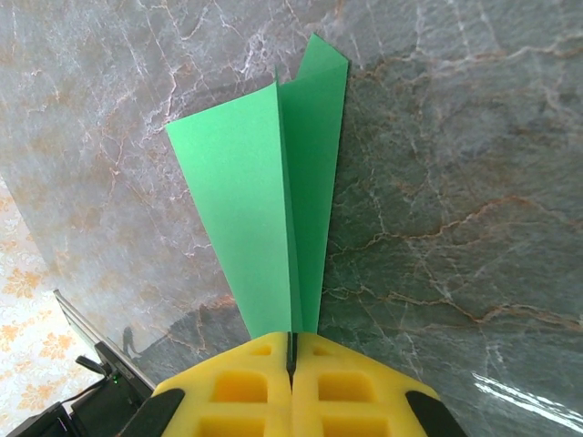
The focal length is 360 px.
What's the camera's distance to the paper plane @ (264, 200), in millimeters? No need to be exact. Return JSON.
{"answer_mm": 123}

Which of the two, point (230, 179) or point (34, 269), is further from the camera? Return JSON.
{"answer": "point (34, 269)"}

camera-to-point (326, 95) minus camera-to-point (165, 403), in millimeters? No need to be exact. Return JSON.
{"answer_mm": 32}

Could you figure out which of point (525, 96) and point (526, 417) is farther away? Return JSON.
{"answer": "point (526, 417)"}

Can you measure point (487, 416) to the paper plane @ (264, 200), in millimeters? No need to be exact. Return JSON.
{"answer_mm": 92}

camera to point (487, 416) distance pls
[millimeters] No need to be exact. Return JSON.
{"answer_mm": 97}

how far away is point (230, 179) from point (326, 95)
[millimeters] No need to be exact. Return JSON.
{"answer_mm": 55}

